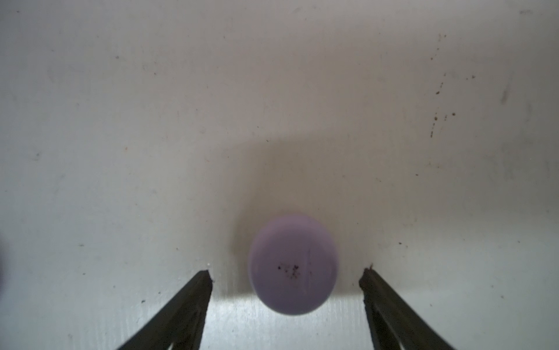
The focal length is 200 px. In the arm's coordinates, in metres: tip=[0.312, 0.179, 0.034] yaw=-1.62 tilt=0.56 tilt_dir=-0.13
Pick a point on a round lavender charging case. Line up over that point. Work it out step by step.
Round lavender charging case: at (292, 255)
Going straight down, the gripper lands at: (283, 276)
Error right in the image ≈ 0.005 m
Error up in the image ≈ 0.009 m
Image right, in the arm's axes = (cos(yaw), sin(yaw)) = (cos(-1.62), sin(-1.62)) = (-0.049, -0.999)
Image up, in the arm's axes = (-sin(yaw), cos(yaw)) = (0.999, -0.049)
Move = error right * image right + error up * image up = 0.005 * (-0.049, -0.999) + 0.009 * (0.999, -0.049) = (0.009, -0.005) m
New position = tip + move = (0.312, 0.179) + (0.009, -0.005) = (0.321, 0.174) m
Length of the move = sqrt(0.009^2 + (-0.005)^2) = 0.010 m
Lined up before moving (within 0.02 m)? 0.010 < 0.02, so yes
